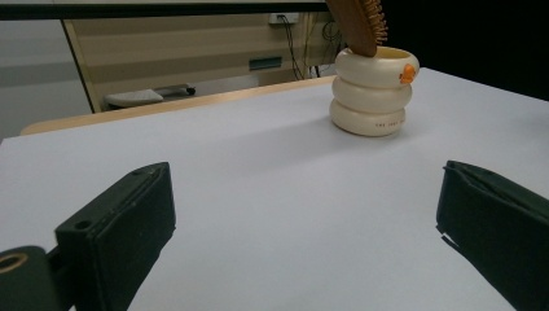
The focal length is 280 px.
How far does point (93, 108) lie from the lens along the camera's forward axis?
1283 mm

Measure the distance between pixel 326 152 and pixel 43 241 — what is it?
0.276m

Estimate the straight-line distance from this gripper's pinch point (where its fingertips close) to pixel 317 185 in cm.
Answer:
17.0

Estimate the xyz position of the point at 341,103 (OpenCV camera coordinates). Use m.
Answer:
(0.086, -0.069, 0.368)

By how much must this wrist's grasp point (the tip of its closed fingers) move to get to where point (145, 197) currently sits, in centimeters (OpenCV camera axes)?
(-4.4, 0.4, -3.8)

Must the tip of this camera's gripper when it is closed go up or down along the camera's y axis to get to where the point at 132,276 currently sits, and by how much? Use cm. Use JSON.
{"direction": "down", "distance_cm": 2.3}

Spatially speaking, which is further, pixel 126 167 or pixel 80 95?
pixel 80 95

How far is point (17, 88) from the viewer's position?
43.39 inches

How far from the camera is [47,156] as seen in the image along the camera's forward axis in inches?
12.21

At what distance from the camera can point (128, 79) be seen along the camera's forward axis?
132.6 centimetres

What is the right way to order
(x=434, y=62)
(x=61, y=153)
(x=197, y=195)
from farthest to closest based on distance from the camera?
(x=434, y=62)
(x=61, y=153)
(x=197, y=195)

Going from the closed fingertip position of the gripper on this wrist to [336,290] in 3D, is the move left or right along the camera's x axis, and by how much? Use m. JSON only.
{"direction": "right", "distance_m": 0.030}

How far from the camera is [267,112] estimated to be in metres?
0.433

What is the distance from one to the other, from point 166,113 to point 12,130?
119.2cm

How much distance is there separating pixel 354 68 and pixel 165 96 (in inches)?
79.57

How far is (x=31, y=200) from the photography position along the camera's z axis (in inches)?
9.80

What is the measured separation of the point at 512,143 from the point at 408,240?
0.868 ft

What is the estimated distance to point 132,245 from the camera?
69 mm

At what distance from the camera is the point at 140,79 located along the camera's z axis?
135.3 centimetres

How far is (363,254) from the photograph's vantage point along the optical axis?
0.686ft

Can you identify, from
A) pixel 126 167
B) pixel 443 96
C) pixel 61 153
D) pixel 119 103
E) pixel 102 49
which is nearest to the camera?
pixel 126 167

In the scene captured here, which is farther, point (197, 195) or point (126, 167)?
point (126, 167)

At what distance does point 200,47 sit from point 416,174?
135.4 centimetres

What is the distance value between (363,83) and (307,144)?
98mm

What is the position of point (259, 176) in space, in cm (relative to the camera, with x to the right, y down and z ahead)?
(-1.6, 2.2, 28.9)

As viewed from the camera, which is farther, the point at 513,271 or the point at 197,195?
the point at 197,195

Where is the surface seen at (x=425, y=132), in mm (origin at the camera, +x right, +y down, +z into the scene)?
(207, -31, 387)
